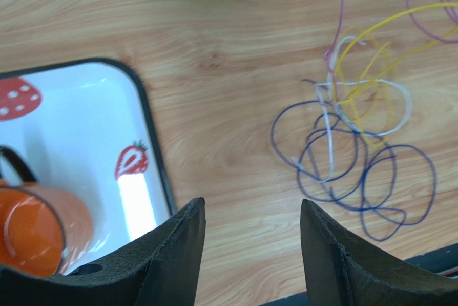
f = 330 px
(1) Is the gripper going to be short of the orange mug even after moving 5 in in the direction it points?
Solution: No
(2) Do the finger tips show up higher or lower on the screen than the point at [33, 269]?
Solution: Higher
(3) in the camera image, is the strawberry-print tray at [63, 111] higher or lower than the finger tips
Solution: Higher
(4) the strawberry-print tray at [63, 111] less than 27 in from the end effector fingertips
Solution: Yes
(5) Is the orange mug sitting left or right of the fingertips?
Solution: left
